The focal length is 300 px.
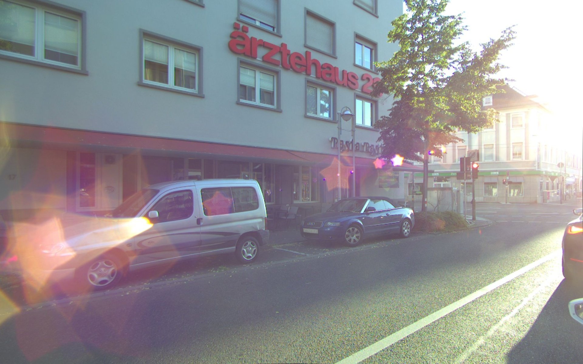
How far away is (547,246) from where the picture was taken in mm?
7696

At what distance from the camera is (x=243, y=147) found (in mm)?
10821

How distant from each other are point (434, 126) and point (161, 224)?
11.5 m

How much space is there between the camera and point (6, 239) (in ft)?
22.5

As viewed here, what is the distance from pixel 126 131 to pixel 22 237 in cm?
366

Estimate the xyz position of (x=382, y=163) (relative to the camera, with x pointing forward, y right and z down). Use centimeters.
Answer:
(1434, 427, -95)

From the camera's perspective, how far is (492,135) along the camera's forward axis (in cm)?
3737

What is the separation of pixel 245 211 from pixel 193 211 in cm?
116

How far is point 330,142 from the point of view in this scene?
14.3 metres

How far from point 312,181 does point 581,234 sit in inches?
421

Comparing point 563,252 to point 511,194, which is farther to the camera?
point 511,194

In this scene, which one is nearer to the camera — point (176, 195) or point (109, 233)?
point (109, 233)

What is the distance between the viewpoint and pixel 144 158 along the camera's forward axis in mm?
9239

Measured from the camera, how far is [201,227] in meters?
5.73

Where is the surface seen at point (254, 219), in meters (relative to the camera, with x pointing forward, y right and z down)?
(6.50, -0.85, 0.74)

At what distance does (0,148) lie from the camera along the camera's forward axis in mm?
7288

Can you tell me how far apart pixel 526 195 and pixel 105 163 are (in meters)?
42.9

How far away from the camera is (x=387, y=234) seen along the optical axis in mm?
10369

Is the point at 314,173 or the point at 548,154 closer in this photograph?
the point at 314,173

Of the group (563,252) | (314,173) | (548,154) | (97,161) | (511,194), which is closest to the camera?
(563,252)

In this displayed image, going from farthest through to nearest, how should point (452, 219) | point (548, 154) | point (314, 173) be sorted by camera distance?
point (548, 154)
point (314, 173)
point (452, 219)

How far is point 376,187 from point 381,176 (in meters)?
0.81

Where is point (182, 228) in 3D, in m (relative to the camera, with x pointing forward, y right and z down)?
(5.44, -2.01, 0.78)
